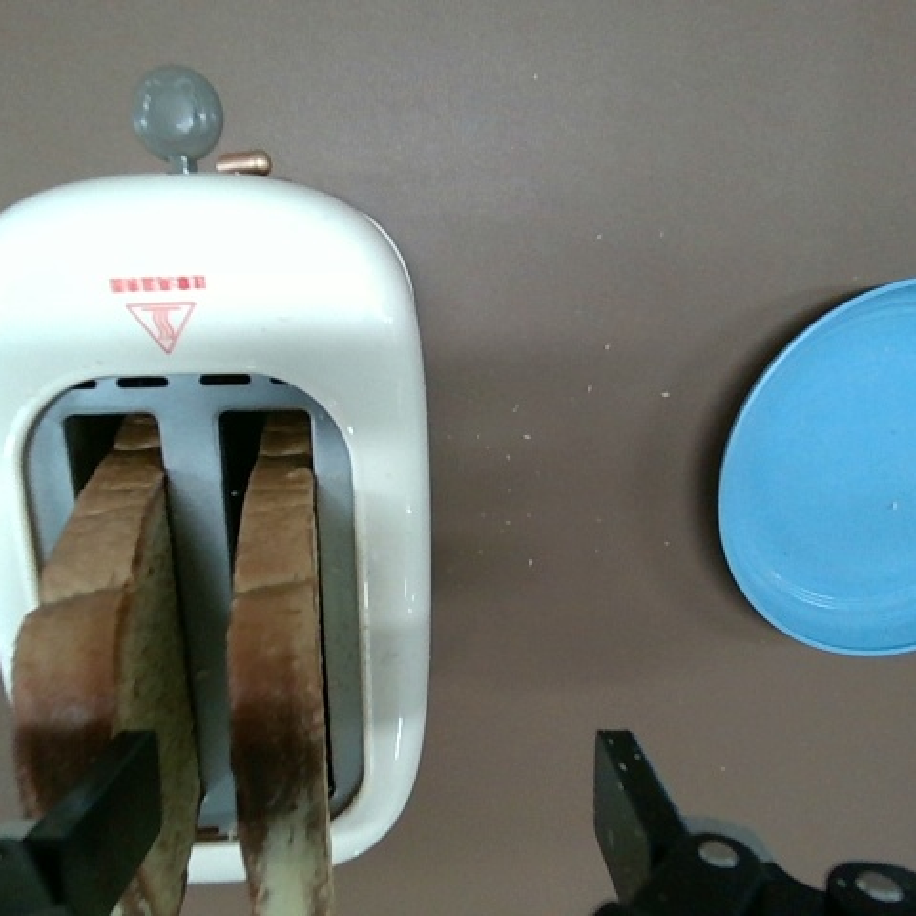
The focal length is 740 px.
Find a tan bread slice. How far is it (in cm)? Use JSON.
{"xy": [277, 726], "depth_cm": 14.5}
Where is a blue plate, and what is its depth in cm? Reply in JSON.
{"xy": [874, 504], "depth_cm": 39.0}
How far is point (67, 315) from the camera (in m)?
0.19
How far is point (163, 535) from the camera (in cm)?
20.3
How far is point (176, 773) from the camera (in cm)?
19.6
